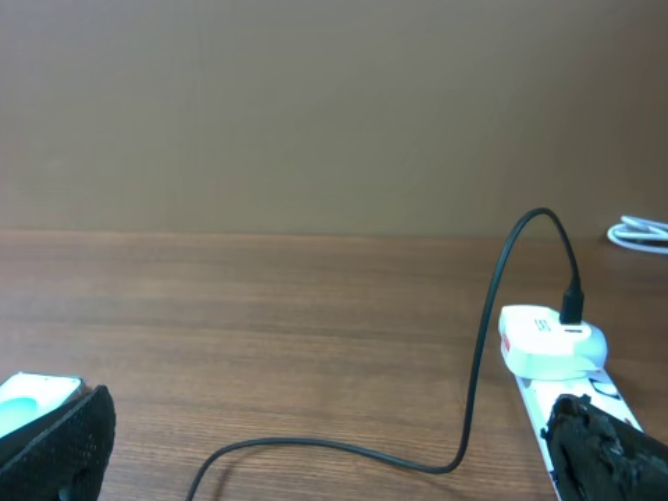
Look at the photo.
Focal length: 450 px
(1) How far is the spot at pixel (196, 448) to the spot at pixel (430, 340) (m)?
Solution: Just about 0.22 m.
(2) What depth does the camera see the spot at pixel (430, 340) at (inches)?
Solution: That's 17 in.
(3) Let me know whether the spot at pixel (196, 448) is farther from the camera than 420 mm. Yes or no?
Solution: no
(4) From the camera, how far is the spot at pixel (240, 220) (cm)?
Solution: 65 cm.
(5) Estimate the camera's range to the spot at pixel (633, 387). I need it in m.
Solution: Maybe 0.36 m.
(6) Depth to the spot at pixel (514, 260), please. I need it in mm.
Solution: About 565 mm from the camera.
